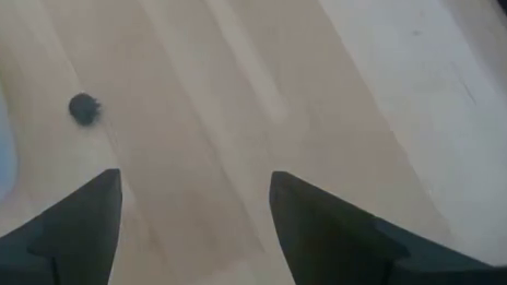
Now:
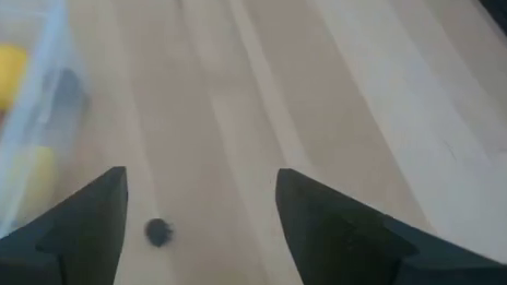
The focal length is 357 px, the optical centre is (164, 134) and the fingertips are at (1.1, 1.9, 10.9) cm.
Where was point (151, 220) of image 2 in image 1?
[75, 96]
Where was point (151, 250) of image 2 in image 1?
[77, 131]
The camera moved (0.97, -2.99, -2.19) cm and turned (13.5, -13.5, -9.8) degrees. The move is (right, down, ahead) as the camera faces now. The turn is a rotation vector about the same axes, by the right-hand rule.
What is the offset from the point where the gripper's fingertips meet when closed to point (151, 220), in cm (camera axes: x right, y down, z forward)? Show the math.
In image 1: (75, 96)
Lens distortion: small
Corrected for the turn = (75, 96) rotated by (-13.5, 13.5, 9.8) degrees = (161, 173)
Parallax in y = 173 − 220 = -47 px
Pixels from centre = 173 − 134 = 39 px
Depth = (focal length × move down − pixels from centre × move ahead) ÷ parallax = (357 × (-2.99) − 39 × (-2.19)) ÷ (-47) = (-1067.43 − (-85.41)) ÷ (-47) = -982.02 ÷ (-47) = 20.9 cm
Right of the camera = (x − centre x) × depth ÷ focal length = (151 − 164) × 20.9 ÷ 357 = -0.8 cm
Down from the camera = (y − centre y) × depth ÷ focal length = (220 − 134) × 20.9 ÷ 357 = 5.0 cm
From the fingertips = (right, down, depth) − fingertips = (-0.8, 5.0, 20.9) − (1.1, 1.9, 10.9) = (-1.9, 3.1, 10.0) cm
Between the fingers? no
